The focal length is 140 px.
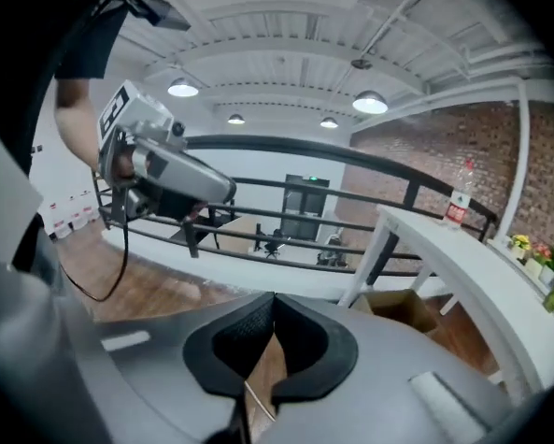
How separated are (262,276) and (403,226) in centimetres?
87.1

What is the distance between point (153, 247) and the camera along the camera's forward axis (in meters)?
1.041

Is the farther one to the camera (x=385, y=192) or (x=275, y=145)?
(x=385, y=192)

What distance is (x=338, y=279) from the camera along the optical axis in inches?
38.61

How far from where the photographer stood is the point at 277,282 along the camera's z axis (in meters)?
0.930

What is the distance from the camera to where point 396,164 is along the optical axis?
1.932 ft

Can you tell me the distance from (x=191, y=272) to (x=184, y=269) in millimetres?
75

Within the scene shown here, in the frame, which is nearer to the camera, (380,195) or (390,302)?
(390,302)

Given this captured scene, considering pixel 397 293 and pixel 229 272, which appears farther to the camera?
pixel 229 272

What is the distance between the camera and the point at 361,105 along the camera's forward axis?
154.6 centimetres

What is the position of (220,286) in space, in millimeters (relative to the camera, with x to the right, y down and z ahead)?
(-409, 469, 930)

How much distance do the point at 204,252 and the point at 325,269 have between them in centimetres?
97.8

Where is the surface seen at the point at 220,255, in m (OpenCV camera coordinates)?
(-0.463, 0.277, 1.097)

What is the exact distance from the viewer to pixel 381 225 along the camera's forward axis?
536 mm

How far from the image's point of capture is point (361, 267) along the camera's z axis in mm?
647

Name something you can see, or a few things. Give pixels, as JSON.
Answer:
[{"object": "handle", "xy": [256, 401]}]

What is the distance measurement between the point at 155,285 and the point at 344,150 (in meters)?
1.472

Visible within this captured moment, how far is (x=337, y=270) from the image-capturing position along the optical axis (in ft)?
3.006
